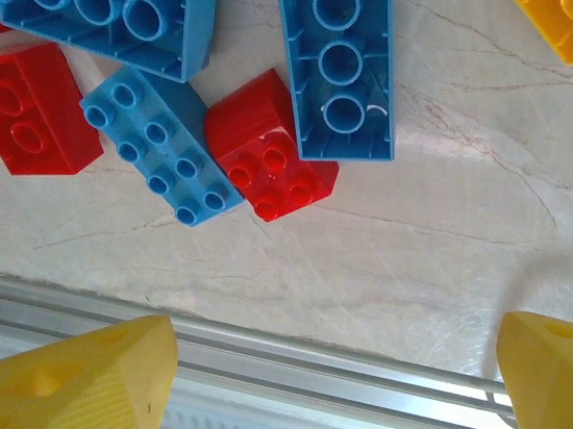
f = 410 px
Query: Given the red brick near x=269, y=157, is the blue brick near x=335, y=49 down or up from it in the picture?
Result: up
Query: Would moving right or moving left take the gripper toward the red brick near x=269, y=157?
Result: left
